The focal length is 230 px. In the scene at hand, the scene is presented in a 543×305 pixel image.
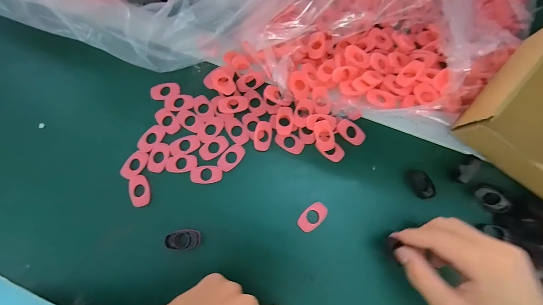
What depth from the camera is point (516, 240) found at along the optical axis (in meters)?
0.229

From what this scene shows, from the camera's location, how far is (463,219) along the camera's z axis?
24.5cm

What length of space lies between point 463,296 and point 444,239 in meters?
0.038

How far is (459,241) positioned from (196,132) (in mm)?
256

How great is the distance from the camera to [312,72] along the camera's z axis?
266 millimetres

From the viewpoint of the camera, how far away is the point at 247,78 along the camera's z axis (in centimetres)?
26.8

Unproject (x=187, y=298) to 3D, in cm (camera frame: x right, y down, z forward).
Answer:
(-6.5, 11.3, 17.8)

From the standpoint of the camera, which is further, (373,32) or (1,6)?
(373,32)

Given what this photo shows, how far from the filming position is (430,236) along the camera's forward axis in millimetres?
190

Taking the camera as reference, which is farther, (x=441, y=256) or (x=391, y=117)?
(x=391, y=117)

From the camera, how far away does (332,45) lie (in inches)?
11.00

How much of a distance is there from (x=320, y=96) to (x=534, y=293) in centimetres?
22.3

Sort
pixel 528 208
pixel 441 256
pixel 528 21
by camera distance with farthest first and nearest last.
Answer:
pixel 528 21
pixel 528 208
pixel 441 256

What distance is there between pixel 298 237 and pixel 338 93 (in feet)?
0.601

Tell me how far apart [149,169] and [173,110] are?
7.0cm

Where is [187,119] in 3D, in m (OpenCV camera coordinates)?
(-0.095, -0.038, 0.262)

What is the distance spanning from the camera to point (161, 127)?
256 millimetres

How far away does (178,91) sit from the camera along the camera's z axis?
0.271 meters

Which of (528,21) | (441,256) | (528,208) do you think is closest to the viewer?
(441,256)

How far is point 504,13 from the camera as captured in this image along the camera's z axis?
10.95 inches

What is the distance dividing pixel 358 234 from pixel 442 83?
0.194m

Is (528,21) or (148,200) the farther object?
(528,21)

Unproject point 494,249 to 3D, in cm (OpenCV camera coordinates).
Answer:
(15.6, 6.7, 16.1)
